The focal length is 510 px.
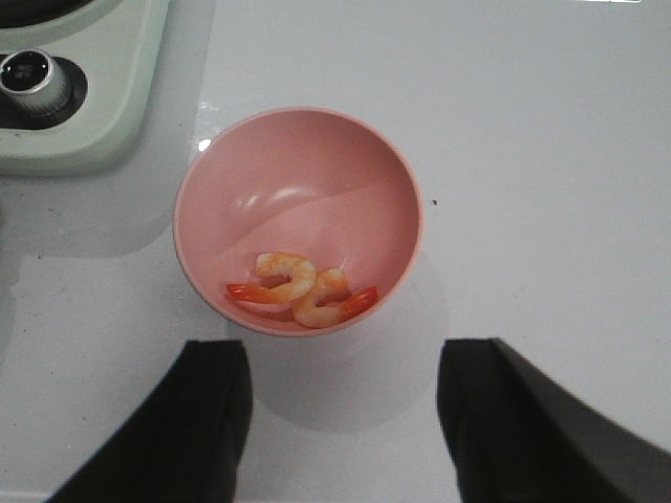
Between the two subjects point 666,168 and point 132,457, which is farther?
point 666,168

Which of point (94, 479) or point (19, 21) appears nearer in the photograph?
point (94, 479)

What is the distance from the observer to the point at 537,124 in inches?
14.66

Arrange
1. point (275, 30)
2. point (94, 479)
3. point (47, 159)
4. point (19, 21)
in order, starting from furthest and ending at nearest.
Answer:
point (275, 30), point (19, 21), point (47, 159), point (94, 479)

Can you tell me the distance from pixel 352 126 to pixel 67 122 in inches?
6.54

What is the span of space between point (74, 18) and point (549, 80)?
1.082ft

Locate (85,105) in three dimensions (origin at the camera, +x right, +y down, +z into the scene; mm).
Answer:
(-146, -79, 309)

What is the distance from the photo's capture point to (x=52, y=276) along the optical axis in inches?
13.05

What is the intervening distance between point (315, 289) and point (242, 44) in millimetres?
210

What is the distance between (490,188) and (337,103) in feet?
0.411

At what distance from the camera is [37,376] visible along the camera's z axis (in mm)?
309

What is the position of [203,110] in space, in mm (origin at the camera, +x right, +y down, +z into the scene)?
(-93, -94, 377)

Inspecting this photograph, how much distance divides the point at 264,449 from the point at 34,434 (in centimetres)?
13.2

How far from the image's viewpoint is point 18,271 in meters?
0.332

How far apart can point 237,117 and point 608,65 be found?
0.280m

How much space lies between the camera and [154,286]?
1.080 feet

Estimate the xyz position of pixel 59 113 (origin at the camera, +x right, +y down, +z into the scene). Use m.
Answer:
(-0.160, -0.074, 0.305)

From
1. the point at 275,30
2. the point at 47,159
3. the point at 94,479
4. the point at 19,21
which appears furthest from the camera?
the point at 275,30

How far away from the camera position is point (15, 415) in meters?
0.301

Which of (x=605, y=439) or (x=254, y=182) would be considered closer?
(x=605, y=439)

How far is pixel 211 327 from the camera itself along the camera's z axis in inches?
12.59

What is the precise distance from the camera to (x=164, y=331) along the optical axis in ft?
1.046

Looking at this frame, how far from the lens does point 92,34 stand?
32.9cm
